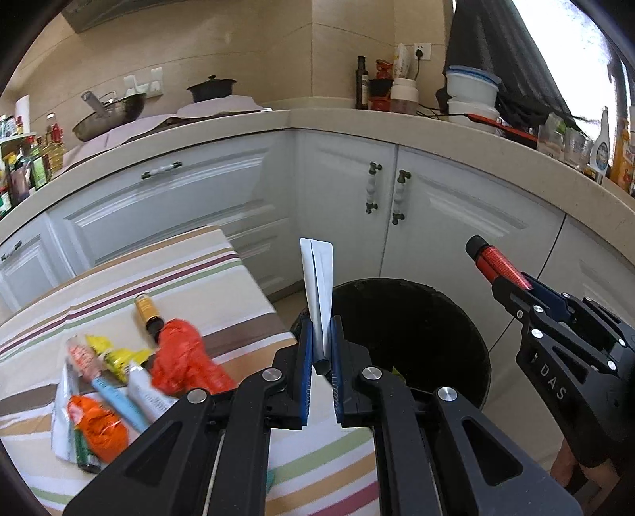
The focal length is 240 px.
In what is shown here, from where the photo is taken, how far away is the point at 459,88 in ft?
1.646

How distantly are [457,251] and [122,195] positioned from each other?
0.812 meters

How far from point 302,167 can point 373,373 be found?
74.9 centimetres

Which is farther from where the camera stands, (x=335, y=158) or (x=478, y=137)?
(x=335, y=158)

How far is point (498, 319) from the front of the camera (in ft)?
1.202

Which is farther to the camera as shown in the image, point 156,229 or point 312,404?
point 156,229

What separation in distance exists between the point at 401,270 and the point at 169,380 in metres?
0.519

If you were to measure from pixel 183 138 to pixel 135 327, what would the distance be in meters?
0.516

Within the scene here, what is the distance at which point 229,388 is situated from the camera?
139 mm

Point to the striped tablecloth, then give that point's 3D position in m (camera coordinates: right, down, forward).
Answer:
(191, 278), at (-0.165, 0.015, 0.277)

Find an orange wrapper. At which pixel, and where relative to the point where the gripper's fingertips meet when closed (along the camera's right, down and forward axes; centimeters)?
(183, 357), offset (-9.6, 2.9, 1.0)

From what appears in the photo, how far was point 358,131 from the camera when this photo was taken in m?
0.465

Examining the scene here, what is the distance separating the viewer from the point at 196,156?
1.819ft

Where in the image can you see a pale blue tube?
(119,401)

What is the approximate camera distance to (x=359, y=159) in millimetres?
526

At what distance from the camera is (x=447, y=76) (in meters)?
0.522

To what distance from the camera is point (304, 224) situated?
85.4 centimetres

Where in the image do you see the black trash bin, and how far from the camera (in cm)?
(417,318), 37.9 cm

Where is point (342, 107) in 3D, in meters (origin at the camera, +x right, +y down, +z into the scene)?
(0.082, -0.607, 0.784)

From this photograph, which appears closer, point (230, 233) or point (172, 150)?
point (172, 150)

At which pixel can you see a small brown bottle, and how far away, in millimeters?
(147, 314), 198 millimeters

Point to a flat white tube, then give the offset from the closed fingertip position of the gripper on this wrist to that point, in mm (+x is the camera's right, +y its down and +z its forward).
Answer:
(318, 285), offset (-1, -25, -7)

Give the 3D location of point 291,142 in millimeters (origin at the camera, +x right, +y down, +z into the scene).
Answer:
(-96, -397, 702)
